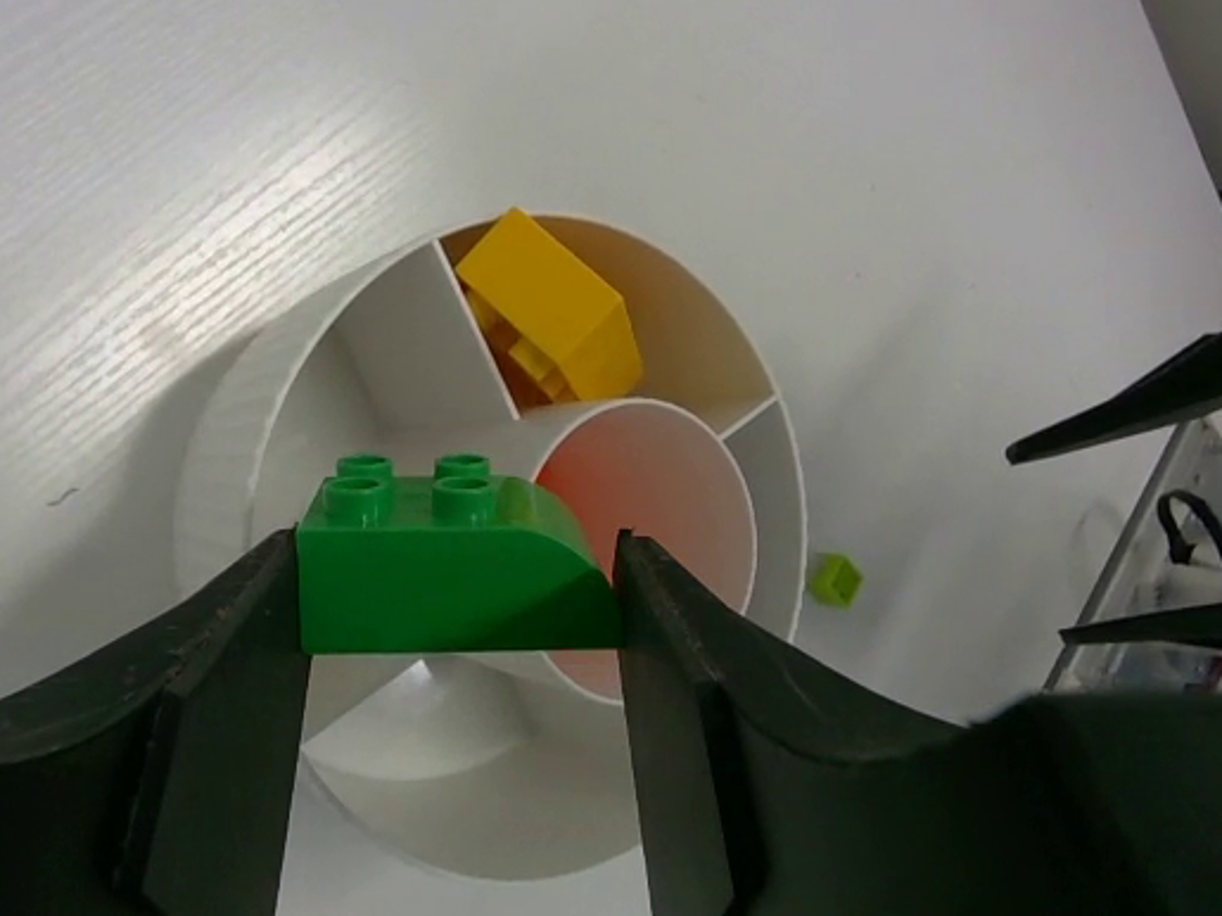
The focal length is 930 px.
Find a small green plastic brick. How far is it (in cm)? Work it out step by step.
Location: (463, 558)
Opposite edges: (300, 554), (587, 550)
Apparent size = √((587 - 300)² + (554 - 550)²) = 287 px
Physical size ≈ 4.1 cm
Distance = focal length × physical size / apparent size = 930 × 4.1 / 287 = 13.3 cm
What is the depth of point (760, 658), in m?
0.092
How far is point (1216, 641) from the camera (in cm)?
24.7
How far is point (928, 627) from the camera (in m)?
0.420
